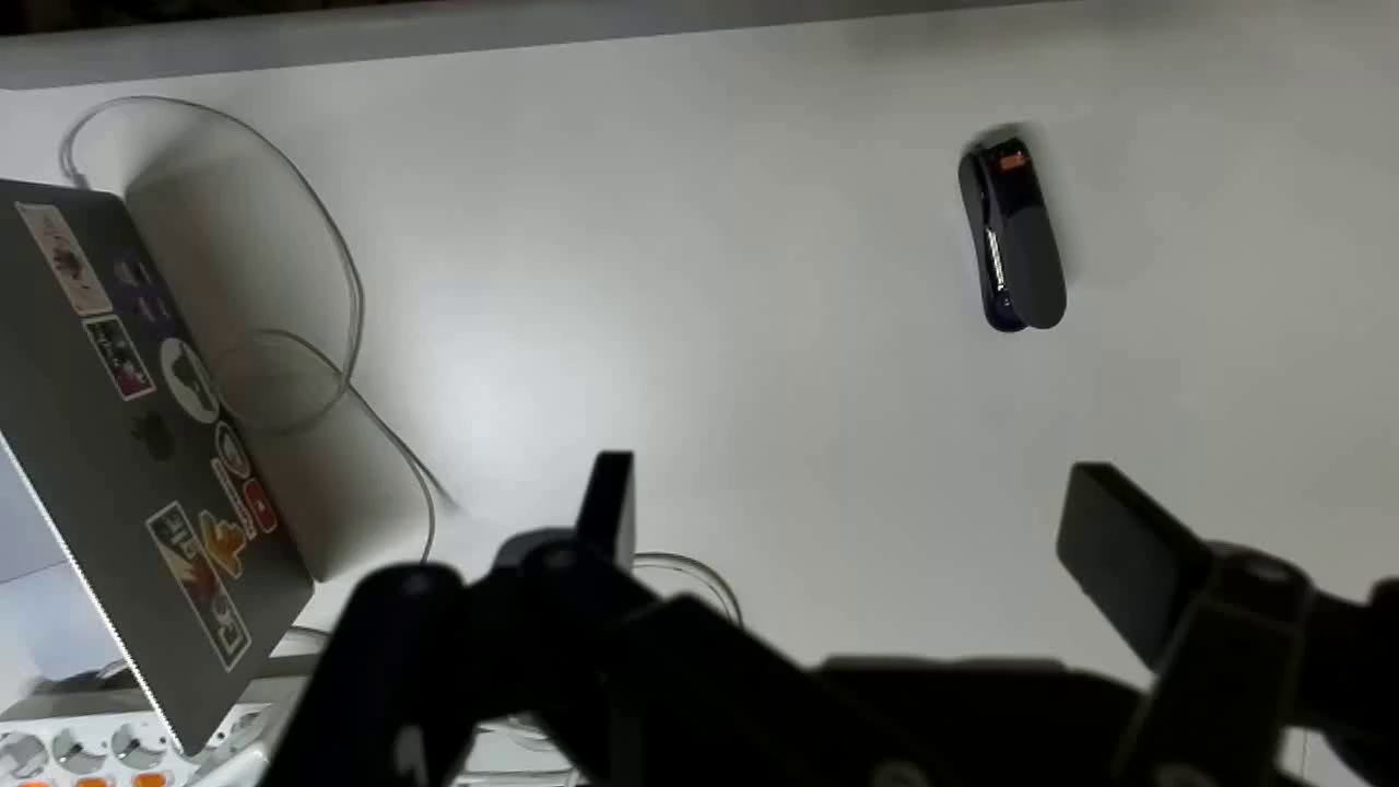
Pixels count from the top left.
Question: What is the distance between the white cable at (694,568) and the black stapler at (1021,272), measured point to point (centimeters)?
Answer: Approximately 31.9 cm.

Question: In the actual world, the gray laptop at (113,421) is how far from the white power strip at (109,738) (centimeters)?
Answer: Approximately 29.0 cm.

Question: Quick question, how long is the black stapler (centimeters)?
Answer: Approximately 12.2 cm.

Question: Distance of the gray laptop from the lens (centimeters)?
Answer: Approximately 43.6 cm.

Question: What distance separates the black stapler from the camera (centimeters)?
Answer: Approximately 52.8 cm.

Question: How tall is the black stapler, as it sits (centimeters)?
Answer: Approximately 5.0 cm.

